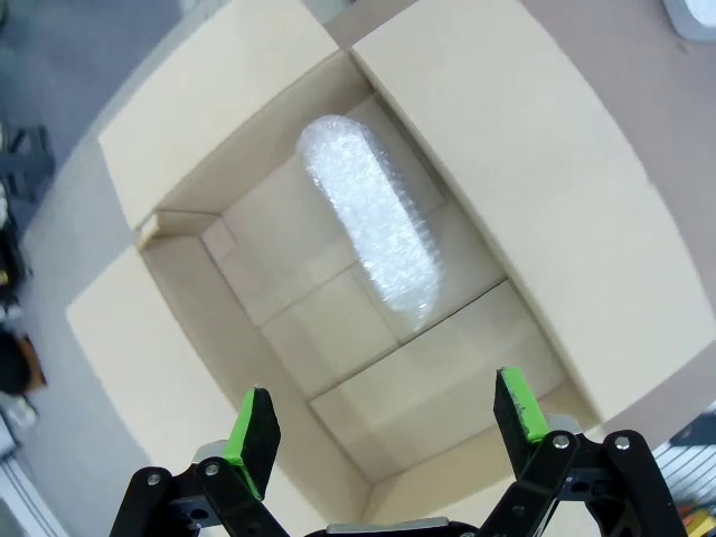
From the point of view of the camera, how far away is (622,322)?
9.57 inches

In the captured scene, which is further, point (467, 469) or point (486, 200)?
point (467, 469)

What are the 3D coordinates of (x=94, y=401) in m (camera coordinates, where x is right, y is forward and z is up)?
(-1.329, 1.679, -0.647)

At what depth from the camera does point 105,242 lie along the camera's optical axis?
1.57m

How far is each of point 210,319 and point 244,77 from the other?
0.723ft

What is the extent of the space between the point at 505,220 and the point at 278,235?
0.23m

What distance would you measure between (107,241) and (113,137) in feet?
4.99

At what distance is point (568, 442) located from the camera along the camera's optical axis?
8.9 centimetres

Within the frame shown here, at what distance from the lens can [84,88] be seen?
1509 millimetres

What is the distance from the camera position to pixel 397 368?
39.3 centimetres

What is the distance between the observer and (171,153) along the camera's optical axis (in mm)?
310

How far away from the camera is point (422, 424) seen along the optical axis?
39.5 centimetres

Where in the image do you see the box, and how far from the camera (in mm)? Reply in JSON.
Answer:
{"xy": [526, 168], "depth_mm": 247}

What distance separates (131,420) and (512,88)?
0.43 metres

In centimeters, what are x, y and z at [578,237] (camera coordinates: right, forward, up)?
(14.9, 24.4, 2.4)

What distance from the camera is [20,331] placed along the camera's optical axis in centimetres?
178.6

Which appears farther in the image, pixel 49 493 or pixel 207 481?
pixel 49 493

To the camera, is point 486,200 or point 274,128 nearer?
point 486,200
